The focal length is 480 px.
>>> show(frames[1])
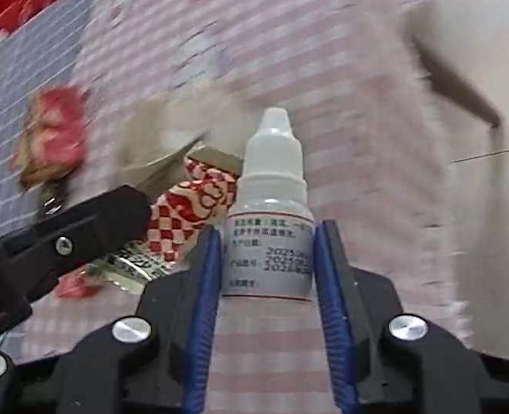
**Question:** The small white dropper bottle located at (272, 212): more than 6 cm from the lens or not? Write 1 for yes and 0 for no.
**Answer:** 1

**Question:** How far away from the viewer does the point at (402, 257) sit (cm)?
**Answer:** The distance from the camera to the point at (402, 257) is 33.1 cm.

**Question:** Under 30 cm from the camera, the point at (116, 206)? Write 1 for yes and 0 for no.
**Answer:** 1

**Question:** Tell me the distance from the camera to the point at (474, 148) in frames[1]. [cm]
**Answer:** Measured from the camera, the point at (474, 148) in frames[1] is 95.6 cm away.

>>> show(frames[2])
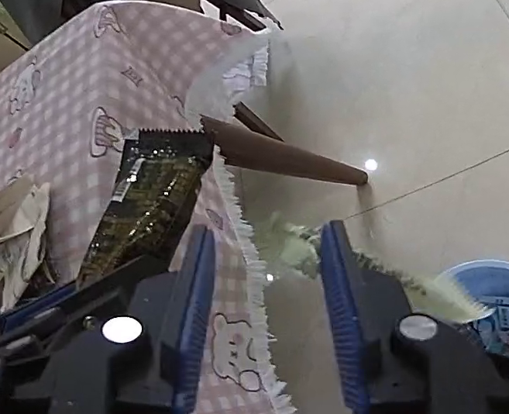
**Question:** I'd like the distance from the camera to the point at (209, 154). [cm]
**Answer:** By my estimate, the point at (209, 154) is 17.1 cm from the camera.

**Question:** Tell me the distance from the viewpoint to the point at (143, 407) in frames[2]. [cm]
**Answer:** The photo places the point at (143, 407) in frames[2] at a depth of 7.7 cm.

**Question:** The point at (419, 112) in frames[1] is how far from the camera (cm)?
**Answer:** The photo places the point at (419, 112) in frames[1] at a depth of 39.4 cm.

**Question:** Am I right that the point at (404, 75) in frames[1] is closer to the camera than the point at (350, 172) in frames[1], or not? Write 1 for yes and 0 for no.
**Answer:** 0

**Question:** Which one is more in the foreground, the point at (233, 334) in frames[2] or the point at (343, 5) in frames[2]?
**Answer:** The nearer to the camera, of the point at (233, 334) in frames[2] and the point at (343, 5) in frames[2], is the point at (233, 334) in frames[2].

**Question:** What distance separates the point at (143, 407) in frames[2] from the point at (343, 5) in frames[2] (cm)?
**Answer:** The point at (143, 407) in frames[2] and the point at (343, 5) in frames[2] are 137.2 cm apart.

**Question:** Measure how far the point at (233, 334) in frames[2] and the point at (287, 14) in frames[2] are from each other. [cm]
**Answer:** The estimated distance from the point at (287, 14) in frames[2] to the point at (233, 334) in frames[2] is 117.4 cm.

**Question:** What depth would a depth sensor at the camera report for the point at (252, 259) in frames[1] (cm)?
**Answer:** The photo places the point at (252, 259) in frames[1] at a depth of 11.9 cm.

